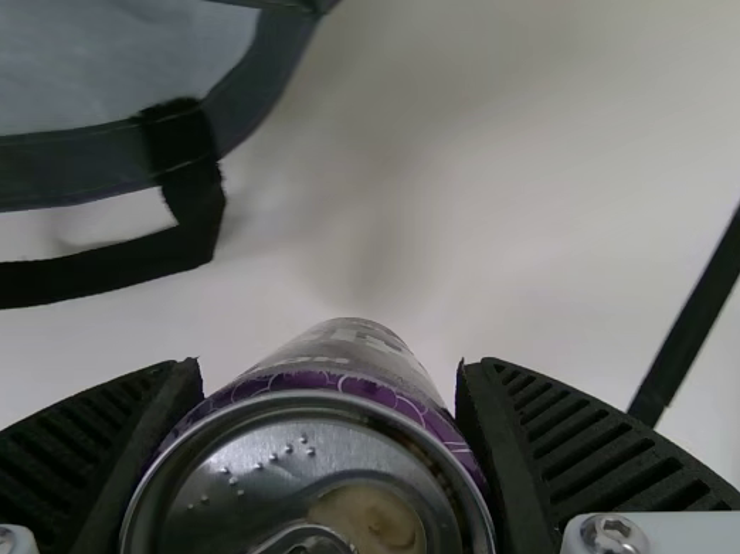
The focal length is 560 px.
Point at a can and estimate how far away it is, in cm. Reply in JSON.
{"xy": [306, 537], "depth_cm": 7.6}
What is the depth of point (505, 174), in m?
0.299
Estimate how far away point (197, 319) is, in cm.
30.9
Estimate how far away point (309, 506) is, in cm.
8.0
